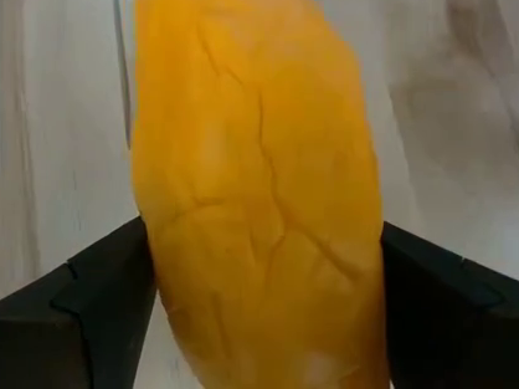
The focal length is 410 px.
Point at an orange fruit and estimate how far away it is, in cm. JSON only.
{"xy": [201, 277], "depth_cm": 7.5}
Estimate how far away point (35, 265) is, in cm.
12.6
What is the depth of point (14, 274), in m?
0.126
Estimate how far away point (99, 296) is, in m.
0.065
